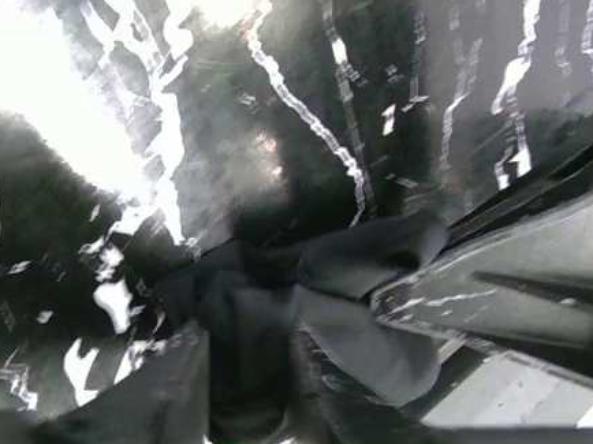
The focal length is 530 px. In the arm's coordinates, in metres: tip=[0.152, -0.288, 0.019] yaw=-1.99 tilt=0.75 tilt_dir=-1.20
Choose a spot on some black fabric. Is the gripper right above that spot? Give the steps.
Black fabric: at (250, 294)
Where the gripper would land: (250, 333)
Gap right in the picture ≈ -0.003 m
Gap up in the picture ≈ 0.014 m
Picture right, in the arm's axes = (cos(yaw), sin(yaw)) = (cos(-1.99), sin(-1.99)) = (-0.407, -0.913)
Picture up, in the arm's axes = (-sin(yaw), cos(yaw)) = (0.913, -0.407)
Move = gap right × picture right + gap up × picture up = -0.003 × (-0.407, -0.913) + 0.014 × (0.913, -0.407) = (0.014, -0.003) m
Goal = tip + move = (0.152, -0.288) + (0.014, -0.003) = (0.166, -0.291) m
Length of the move = √(0.014² + (-0.003)²) = 0.014 m
Lined up (within 0.02 m)? 0.014 < 0.02, so yes
